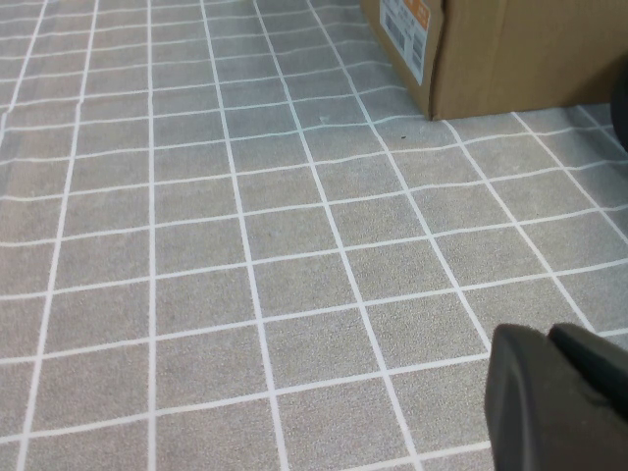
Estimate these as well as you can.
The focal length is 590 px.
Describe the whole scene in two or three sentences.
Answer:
A grey surface marked with a grid of white lines fills most of the view. Part of a brown cardboard box with a white and orange label stands at the top right. Dark, rounded shapes, probably parts of the gripper, show at the right edge and the lower right corner.
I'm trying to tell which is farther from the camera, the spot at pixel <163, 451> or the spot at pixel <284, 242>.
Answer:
The spot at pixel <284, 242>
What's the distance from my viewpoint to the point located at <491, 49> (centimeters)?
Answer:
Approx. 37.0 centimeters
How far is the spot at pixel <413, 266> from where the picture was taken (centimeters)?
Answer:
Approx. 30.8 centimeters
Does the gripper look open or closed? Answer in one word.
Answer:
Open
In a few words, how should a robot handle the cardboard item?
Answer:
Grip gently, without crushing the sides.
